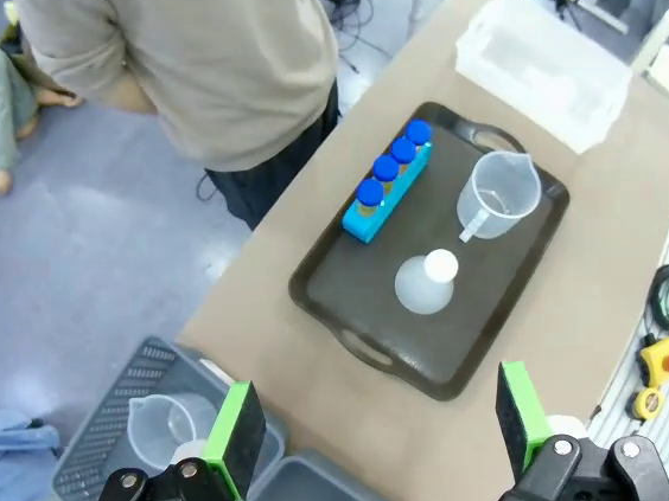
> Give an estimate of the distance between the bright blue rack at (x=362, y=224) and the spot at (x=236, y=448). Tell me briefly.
485 mm or so.
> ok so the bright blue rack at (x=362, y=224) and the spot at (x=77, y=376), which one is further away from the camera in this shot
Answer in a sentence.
I think the spot at (x=77, y=376).
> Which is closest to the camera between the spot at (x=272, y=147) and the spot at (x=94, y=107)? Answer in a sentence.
It's the spot at (x=272, y=147).
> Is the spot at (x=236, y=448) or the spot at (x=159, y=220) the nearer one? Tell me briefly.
The spot at (x=236, y=448), it seems.
